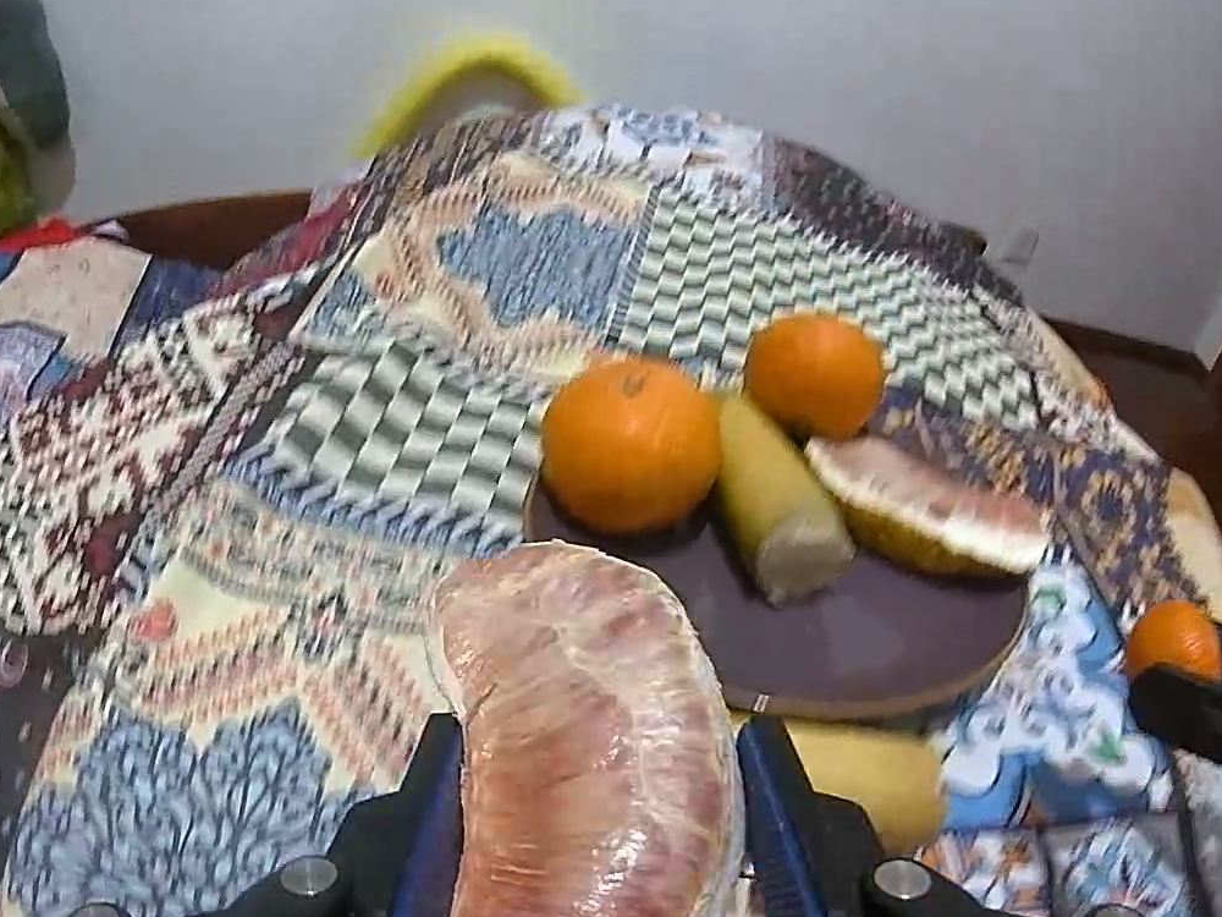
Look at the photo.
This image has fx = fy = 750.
Q1. Can you tell whether the orange at x=632, y=449 is broader than 20 centimeters?
A1. no

Q2. Which one's further back, the orange at x=632, y=449 or the patterned cloth at x=150, y=664?
A2. the orange

